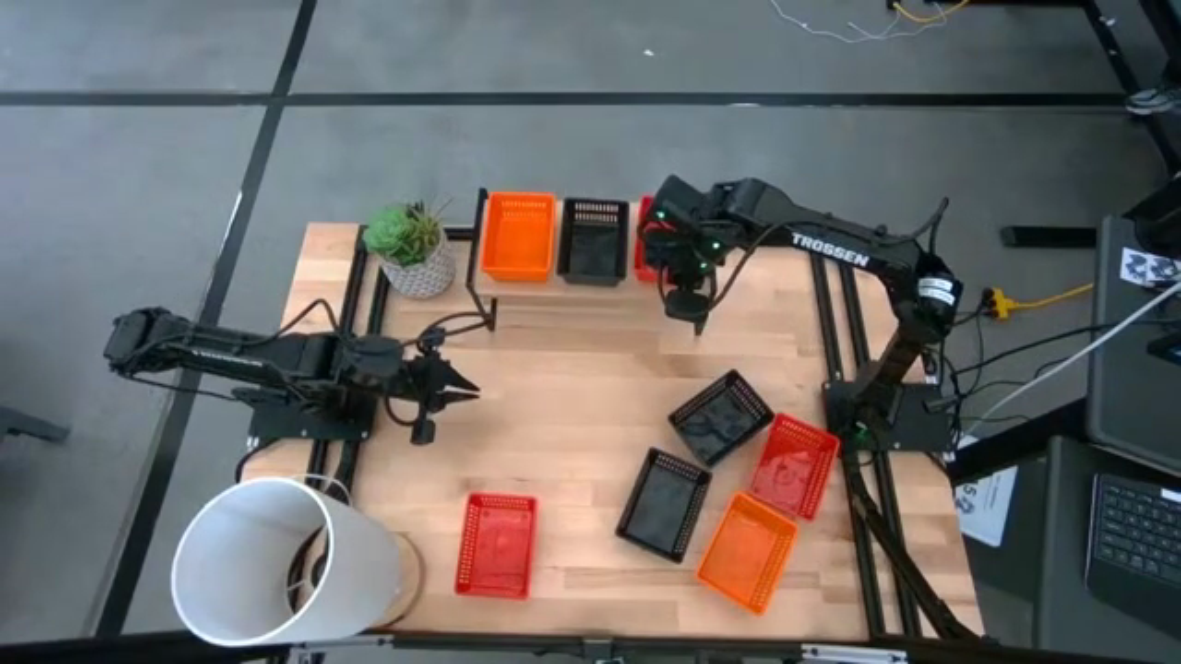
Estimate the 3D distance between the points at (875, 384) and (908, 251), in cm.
28.9
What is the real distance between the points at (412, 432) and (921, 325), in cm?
70.4
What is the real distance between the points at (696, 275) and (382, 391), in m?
0.493
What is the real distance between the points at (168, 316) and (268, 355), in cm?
13.3
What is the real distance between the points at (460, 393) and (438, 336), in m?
0.096
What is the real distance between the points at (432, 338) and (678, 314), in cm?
37.8
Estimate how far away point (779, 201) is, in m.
0.716
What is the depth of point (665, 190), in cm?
77.1
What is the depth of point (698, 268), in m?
0.849
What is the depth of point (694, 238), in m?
0.816
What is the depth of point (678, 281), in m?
0.880
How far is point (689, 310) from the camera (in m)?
0.855
